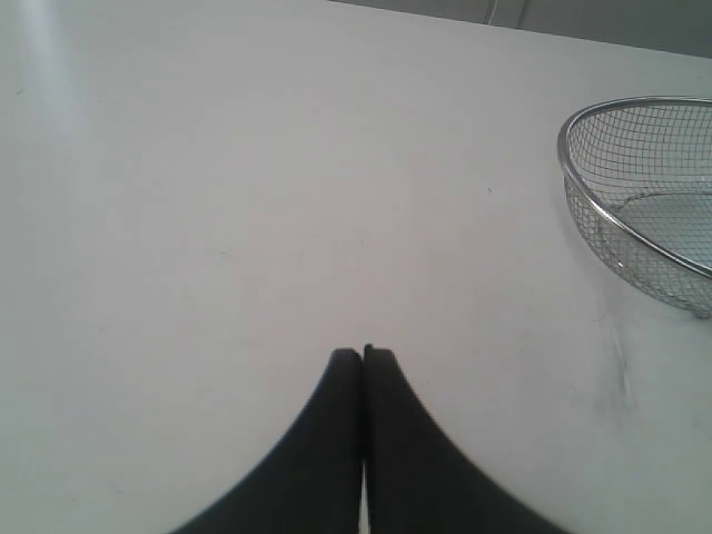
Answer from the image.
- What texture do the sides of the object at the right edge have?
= A fine wire mesh
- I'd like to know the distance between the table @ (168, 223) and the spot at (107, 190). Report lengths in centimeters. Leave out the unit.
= 5.1
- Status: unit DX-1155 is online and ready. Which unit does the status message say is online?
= The unit that is online is DX-1155.
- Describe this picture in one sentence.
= A dark gripper points out over a mostly bare, pale surface, with a round metal mesh basket partly in view at the right edge.
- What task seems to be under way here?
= It isn't clear, as the gripper is over an empty part of the surface and isn't visibly holding anything.
